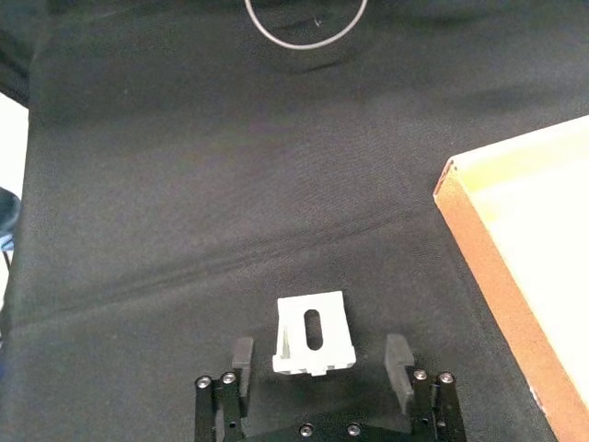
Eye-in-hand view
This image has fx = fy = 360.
- Figure out whether point (216,118) or point (474,261) is nearer the camera.
- point (474,261)
- the angle iron at (314,333) or point (531,68) nearer to camera
- the angle iron at (314,333)
- For point (351,205) and point (295,51), whose distance to the camera is larger?
- point (295,51)
- Looking at this photo, would you say point (438,360) is nearer to the camera than point (381,203)?
- yes
- How far off is the angle iron at (314,333) from point (531,68)? Roughly is fine. Spell it out.
- twenty-four centimetres
